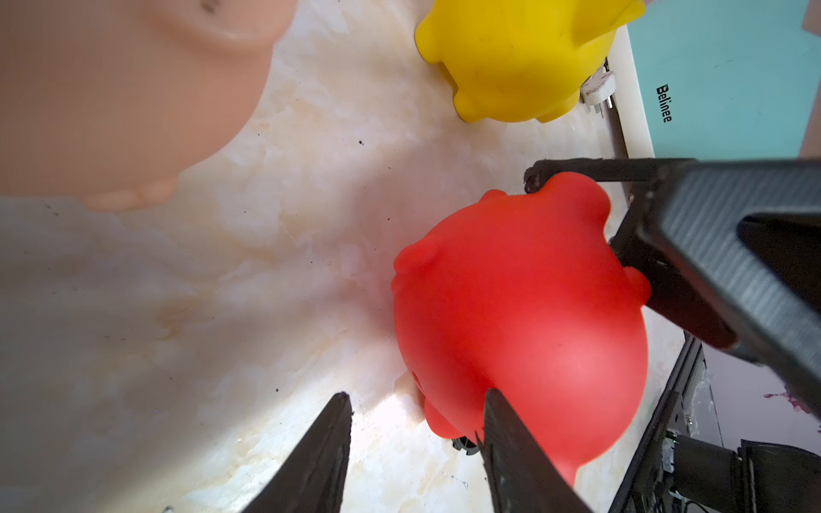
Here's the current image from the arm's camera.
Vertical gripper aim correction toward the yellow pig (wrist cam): up
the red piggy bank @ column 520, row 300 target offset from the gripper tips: right: 0.03 meters, then up: 0.03 meters, then forward: 0.01 meters
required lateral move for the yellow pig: right
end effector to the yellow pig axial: 0.13 meters
